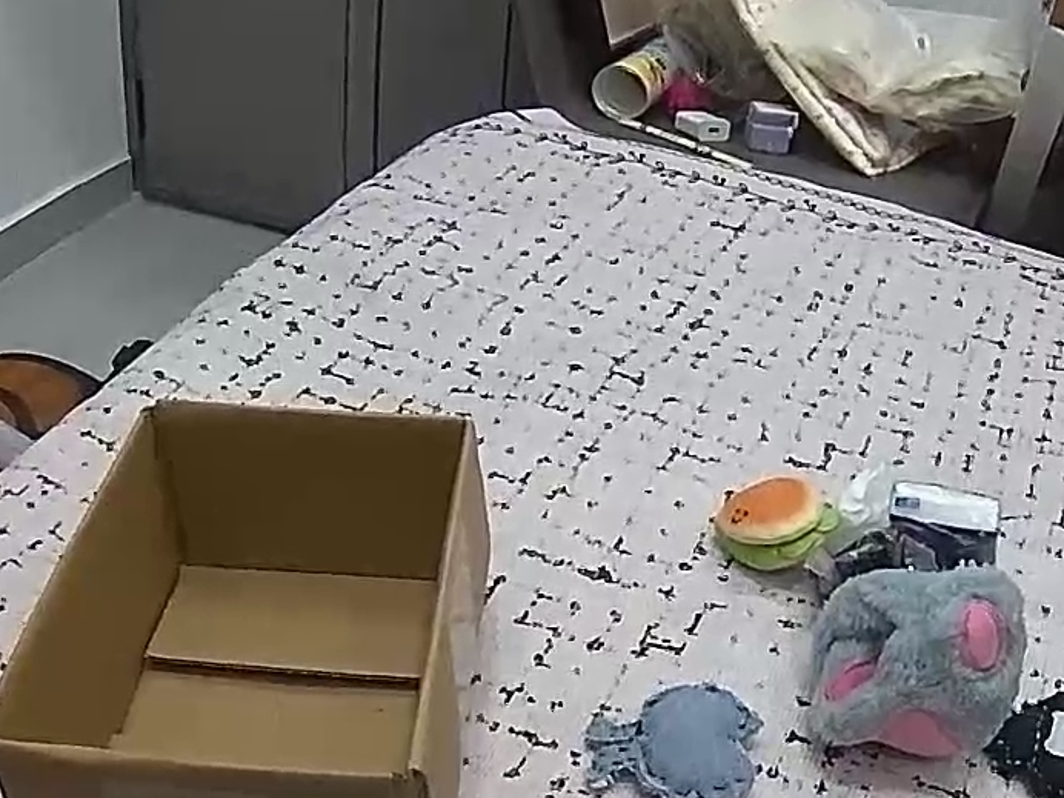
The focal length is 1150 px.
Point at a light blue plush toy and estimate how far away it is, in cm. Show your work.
Location: (689, 760)
Edge pixels: (592, 721), (753, 765)
Size in pixels = sqrt((753 - 592)**2 + (765 - 721)**2) = 167 px
Actual size ~ 6.9 cm
Depth = focal length * actual size / size in pixels = 1150 * 6.9 / 167 = 47.5 cm
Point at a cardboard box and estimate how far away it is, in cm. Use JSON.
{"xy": [252, 634], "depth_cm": 49.7}
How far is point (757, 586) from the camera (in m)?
0.541
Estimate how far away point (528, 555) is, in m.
0.556
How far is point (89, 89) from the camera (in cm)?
160.4
